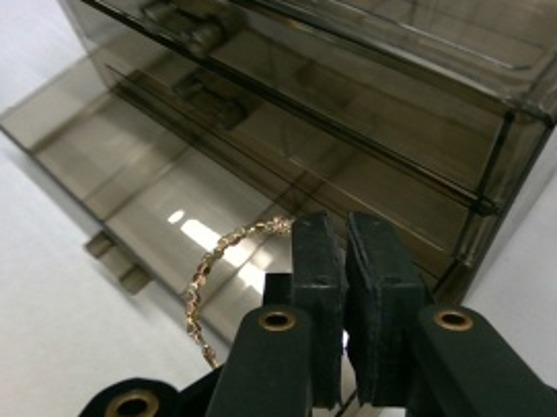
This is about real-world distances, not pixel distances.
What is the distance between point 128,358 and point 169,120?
125 mm

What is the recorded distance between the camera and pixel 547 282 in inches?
6.71

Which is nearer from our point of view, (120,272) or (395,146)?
(395,146)

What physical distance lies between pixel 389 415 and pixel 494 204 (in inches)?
3.34

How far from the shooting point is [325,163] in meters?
0.156

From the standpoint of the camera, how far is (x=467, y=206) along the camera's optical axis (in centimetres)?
11.8

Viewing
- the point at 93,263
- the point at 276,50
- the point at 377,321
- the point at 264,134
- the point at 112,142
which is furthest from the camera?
the point at 112,142

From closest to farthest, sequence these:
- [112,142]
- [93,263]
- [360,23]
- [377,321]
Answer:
[377,321]
[360,23]
[93,263]
[112,142]

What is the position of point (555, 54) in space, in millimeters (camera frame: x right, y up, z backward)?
(59, 33, -93)

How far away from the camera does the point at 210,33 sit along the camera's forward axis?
0.144 meters

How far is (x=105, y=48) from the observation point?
0.752 feet

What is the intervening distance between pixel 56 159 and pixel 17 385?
12.0 cm

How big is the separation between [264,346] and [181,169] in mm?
177

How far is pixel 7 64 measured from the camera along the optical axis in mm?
312

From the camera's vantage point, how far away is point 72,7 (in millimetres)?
226

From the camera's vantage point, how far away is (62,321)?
0.192m

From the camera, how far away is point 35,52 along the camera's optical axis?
1.038ft

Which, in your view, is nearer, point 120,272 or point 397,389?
point 397,389

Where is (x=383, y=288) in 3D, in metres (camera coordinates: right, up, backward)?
(0.018, -0.013, -0.074)

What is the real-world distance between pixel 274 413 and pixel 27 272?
0.195 meters

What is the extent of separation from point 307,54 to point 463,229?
6.6 cm

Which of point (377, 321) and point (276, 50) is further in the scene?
point (276, 50)

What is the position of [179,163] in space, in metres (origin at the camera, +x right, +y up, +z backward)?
(-0.050, 0.023, -0.232)
